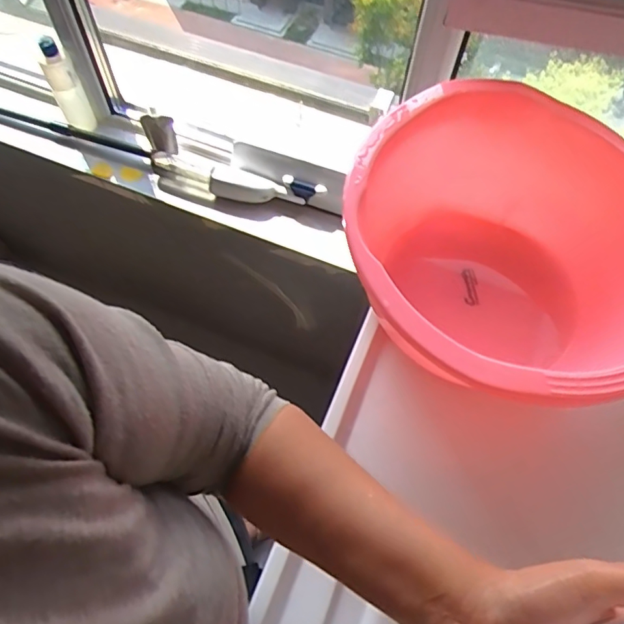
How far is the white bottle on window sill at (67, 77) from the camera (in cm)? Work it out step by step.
Endpoints: (42, 35), (87, 131)
Physical size: about 23.7 cm
Size in the image = sqrt((87 - 42)^2 + (131 - 35)^2) = 106 px
Focal length: about 500 px
Distance = focal length * physical size / size in the image = 500 * 23.7 / 106 = 111.8 cm
